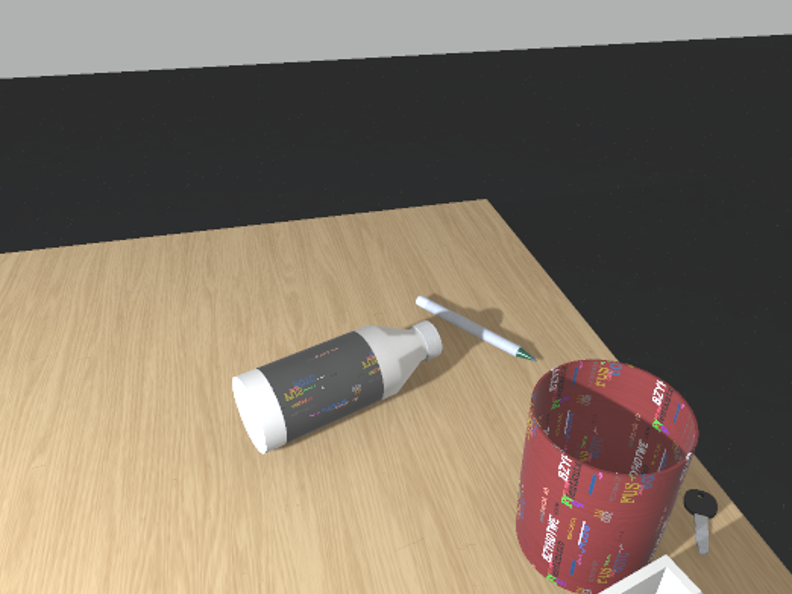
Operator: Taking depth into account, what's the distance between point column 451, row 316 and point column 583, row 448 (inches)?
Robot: 7.5 inches
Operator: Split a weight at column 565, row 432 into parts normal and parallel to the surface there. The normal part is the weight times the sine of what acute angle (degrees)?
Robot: 1°
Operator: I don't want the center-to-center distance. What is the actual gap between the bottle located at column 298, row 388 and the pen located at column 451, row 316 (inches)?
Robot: 2.1 inches
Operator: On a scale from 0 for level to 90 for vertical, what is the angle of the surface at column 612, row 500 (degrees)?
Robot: 90°
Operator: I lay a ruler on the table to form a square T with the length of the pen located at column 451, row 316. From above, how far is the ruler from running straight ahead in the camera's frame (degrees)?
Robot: 43°
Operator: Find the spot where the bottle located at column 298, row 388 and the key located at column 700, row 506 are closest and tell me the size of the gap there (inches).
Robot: 7.8 inches
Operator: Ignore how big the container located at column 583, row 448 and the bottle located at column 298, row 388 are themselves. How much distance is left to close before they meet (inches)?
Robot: 4.5 inches
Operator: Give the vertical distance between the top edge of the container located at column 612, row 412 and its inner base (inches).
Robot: 3.7 inches
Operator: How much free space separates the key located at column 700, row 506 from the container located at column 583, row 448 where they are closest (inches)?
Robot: 1.1 inches
